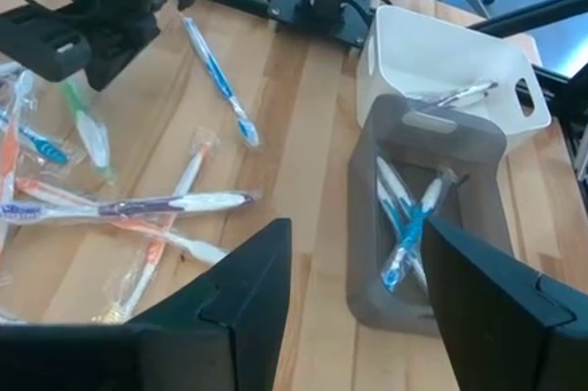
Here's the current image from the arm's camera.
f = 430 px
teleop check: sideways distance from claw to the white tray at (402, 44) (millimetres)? From here, 81 millimetres to the right.
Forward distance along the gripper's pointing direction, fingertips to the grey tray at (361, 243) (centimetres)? The grey tray at (361, 243) is 21 centimetres ahead.
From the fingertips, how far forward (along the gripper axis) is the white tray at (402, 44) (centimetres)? Around 43 centimetres forward.
